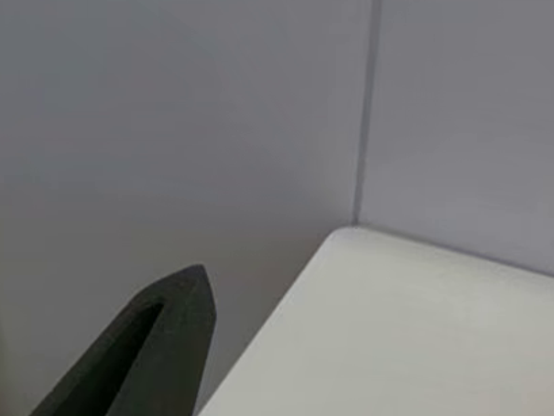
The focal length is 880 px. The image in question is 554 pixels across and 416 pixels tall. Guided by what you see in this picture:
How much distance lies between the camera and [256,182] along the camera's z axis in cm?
85.5

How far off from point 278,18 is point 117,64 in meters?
0.168

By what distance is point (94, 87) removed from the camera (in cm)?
87.2

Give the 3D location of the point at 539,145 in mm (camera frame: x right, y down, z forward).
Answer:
(219, -55, 720)

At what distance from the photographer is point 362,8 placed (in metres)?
0.724

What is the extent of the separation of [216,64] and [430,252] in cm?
24.6

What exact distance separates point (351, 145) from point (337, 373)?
0.226 metres

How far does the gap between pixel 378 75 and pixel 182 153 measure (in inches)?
8.59

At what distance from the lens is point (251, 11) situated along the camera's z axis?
0.766m

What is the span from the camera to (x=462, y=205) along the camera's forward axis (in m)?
0.779

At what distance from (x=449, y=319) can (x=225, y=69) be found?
28.9 cm

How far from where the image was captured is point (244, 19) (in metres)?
0.773

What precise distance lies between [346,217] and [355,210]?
0.013 meters

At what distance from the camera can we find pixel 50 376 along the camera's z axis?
1.138 metres

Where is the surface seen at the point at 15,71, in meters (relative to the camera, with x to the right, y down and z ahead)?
(-0.228, -0.120, 0.898)

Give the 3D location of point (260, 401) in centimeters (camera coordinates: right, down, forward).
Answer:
(-1.1, 13.7, 63.0)

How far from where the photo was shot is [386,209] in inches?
32.02

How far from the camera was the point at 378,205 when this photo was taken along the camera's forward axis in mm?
815
